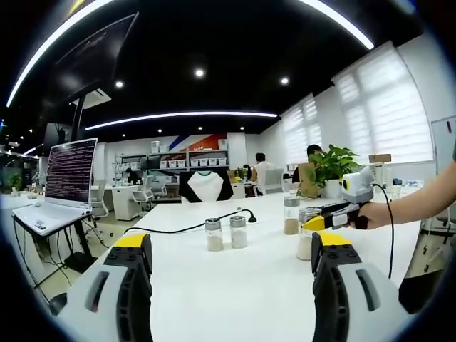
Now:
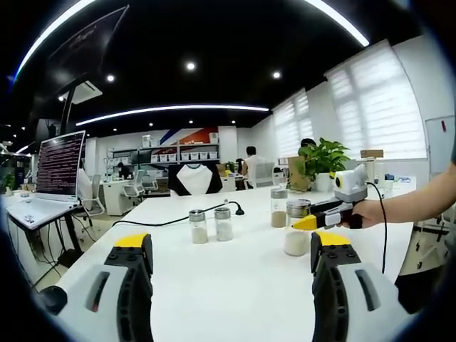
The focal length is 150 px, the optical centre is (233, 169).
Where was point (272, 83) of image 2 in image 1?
[280, 89]
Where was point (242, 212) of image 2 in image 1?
[255, 220]
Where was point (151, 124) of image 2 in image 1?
[160, 130]
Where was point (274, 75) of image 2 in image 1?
[282, 80]
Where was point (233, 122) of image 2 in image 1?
[242, 128]
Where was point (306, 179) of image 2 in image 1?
[316, 185]
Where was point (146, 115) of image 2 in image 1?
[155, 121]
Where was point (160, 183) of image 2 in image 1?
[169, 189]
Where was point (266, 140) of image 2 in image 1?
[275, 147]
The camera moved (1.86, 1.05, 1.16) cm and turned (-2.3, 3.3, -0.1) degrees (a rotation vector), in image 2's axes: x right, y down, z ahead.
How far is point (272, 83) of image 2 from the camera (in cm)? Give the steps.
Same point in image 1: (280, 89)
Lens distortion: too large to triangulate
Depth ≈ 305.0 cm
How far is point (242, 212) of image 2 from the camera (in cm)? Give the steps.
Same point in image 1: (255, 220)
Lens distortion: small
With the camera's turn undone = (255, 220) rotated by (2.3, -3.3, 0.1) degrees = (246, 213)
Parallax in x = 246 - 242 = 4 px, too small to triangulate
Depth ≈ 59.7 cm
